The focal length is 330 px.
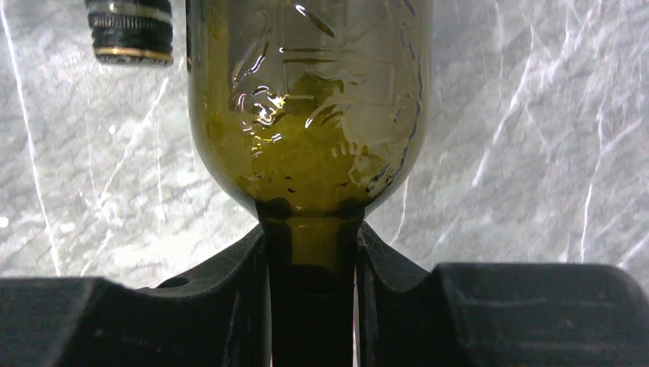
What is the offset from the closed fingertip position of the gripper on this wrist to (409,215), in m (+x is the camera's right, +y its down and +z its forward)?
(0.057, 0.003, 0.067)

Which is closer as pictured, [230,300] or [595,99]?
[230,300]

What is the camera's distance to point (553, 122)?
20.2 centimetres

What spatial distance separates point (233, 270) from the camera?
0.273 feet

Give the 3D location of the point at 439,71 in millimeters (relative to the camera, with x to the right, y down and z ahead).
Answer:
(63, -64, 192)

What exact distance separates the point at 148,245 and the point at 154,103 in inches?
3.63

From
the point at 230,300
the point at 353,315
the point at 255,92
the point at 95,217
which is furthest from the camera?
the point at 95,217

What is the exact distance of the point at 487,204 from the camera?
0.708 feet

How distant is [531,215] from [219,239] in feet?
0.678

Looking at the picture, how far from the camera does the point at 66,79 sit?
18.7 cm

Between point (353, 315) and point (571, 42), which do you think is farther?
point (571, 42)

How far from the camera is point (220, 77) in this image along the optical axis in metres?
0.098

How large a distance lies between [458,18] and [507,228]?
136 millimetres

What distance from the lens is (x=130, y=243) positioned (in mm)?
216

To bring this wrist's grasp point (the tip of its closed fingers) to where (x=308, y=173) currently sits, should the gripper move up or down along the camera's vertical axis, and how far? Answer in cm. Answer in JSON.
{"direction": "up", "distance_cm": 2.1}

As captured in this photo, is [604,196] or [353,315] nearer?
[353,315]

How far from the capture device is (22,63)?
7.26 inches

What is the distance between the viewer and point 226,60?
9.6cm

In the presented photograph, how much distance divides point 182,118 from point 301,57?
0.130 m

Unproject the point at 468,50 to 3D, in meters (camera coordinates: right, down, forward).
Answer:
(0.079, -0.075, 0.190)

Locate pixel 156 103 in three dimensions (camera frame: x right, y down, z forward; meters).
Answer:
(-0.101, -0.046, 0.192)

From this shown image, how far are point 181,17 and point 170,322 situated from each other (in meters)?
0.181

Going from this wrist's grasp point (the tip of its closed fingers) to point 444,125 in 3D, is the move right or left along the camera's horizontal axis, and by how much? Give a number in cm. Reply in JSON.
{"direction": "right", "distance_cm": 7.5}

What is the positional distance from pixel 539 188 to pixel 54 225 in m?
0.314

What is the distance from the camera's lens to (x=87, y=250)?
0.710 feet

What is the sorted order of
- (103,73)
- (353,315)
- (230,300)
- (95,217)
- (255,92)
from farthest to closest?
1. (95,217)
2. (103,73)
3. (353,315)
4. (255,92)
5. (230,300)

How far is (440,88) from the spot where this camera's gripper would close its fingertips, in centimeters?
11.2
